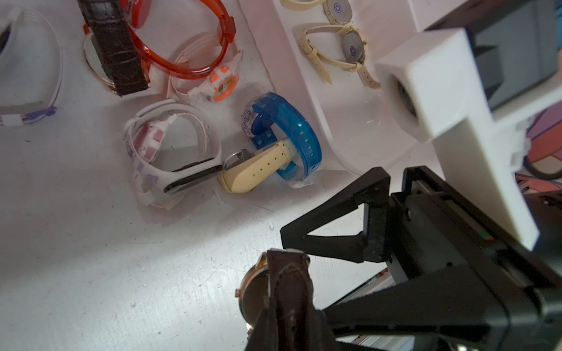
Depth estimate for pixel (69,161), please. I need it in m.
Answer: roughly 0.171 meters
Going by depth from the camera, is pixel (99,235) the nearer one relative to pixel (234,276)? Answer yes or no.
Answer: yes
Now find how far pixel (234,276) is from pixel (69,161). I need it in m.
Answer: roughly 0.145 meters
